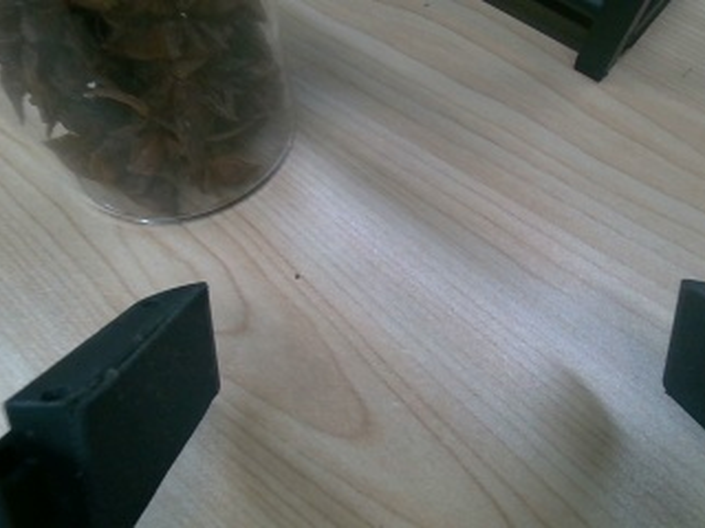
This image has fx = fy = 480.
Let me know the depth of the jar near (x=153, y=100). [metres]
I'd estimate 0.101 m.

Can you tell how far pixel (x=602, y=139) is from the camera, in metres?
I'd estimate 0.135 m.

Estimate the distance between the camera and pixel (x=624, y=93). [metres]
About 0.143 m.

Distance from pixel (x=659, y=234) to the jar near (x=153, y=100), in metres?
Just about 0.127 m.

What's the depth to pixel (x=443, y=403), in metres?
Approximately 0.105 m.

Depth reading at pixel (x=659, y=234), in metres?
I'd say 0.121 m.

Of pixel (x=161, y=302) and pixel (x=331, y=196), which sits deeper in the scene?
pixel (x=331, y=196)

